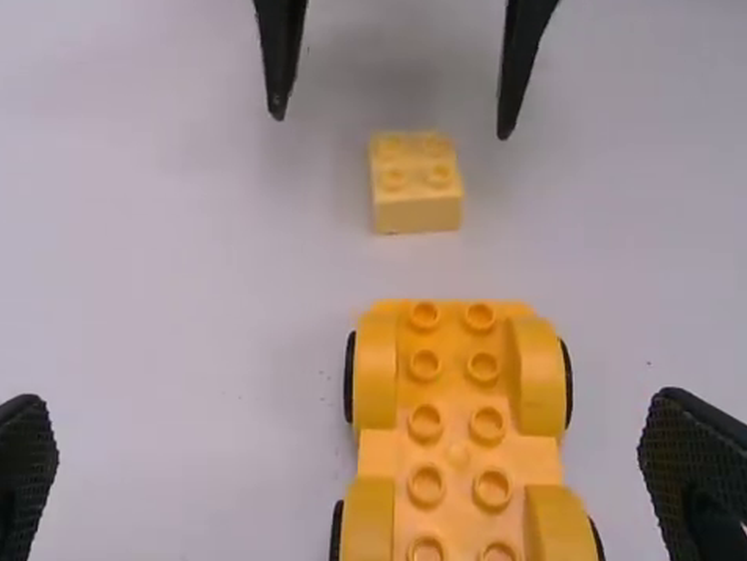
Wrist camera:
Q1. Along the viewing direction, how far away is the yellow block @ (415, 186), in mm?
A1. It's about 227 mm away.

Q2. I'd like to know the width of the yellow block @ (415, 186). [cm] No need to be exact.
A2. 3 cm

